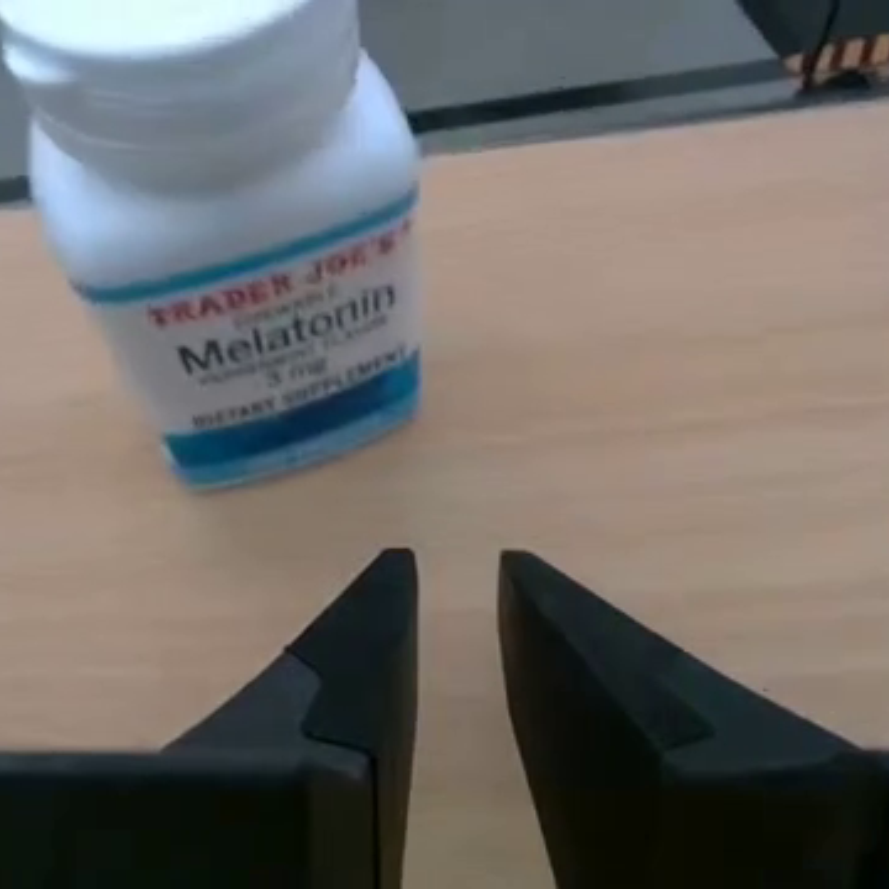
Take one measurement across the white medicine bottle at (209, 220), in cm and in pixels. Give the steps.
Actual span ≈ 4.8 cm
Endpoints: (58, 255), (417, 174)
Apparent span = √((417 - 58)² + (255 - 174)²) = 368 px
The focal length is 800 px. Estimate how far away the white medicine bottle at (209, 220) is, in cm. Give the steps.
Distance = focal length · actual span / apparent span = 800 · 4.8 / 368 = 10.4 cm
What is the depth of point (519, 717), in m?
0.09
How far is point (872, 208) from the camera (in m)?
0.17
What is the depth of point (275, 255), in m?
0.10
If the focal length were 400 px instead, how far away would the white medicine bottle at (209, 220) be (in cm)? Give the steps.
Distance = focal length · actual span / apparent span = 400 · 4.8 / 368 = 5.2 cm
